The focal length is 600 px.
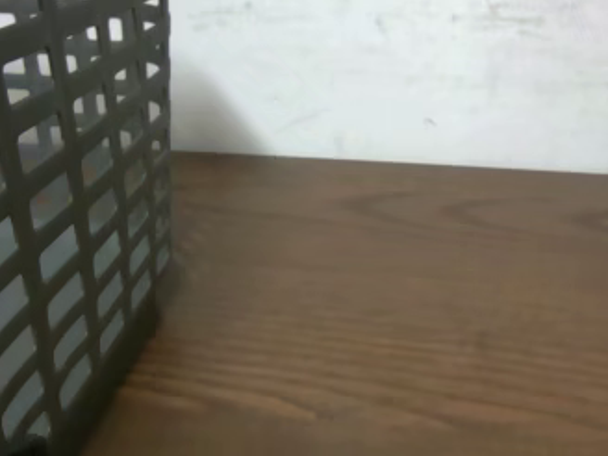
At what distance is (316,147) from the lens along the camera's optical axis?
0.622 m

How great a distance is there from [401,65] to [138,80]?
1.095ft

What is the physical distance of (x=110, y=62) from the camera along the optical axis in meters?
0.260

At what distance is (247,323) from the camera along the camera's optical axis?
395mm

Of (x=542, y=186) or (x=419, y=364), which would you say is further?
(x=542, y=186)

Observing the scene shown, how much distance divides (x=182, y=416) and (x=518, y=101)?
0.424m

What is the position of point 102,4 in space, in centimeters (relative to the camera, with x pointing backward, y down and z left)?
(-24.8, -8.9, 8.0)

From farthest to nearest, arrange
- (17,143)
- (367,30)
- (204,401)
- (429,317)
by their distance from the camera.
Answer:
(367,30) > (429,317) > (204,401) > (17,143)

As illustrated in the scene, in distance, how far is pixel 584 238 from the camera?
0.482 metres

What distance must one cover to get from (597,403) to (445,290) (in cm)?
13.0

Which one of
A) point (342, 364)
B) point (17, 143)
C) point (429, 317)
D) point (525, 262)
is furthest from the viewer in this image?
point (525, 262)

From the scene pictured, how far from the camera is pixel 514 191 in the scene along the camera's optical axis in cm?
55.9

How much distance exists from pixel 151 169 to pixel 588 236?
1.167 ft

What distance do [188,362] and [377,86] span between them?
1.105 feet

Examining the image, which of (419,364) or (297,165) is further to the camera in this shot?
(297,165)

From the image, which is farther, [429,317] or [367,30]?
[367,30]

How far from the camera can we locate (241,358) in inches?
14.41

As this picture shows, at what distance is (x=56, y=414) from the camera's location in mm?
262

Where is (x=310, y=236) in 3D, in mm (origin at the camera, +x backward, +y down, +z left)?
(-493, 7, -6)

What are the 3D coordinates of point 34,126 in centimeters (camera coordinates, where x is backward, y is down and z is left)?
(-21.7, -3.5, 9.4)

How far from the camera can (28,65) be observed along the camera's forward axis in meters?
0.205

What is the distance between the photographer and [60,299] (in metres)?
0.248

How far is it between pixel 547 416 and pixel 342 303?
152 mm
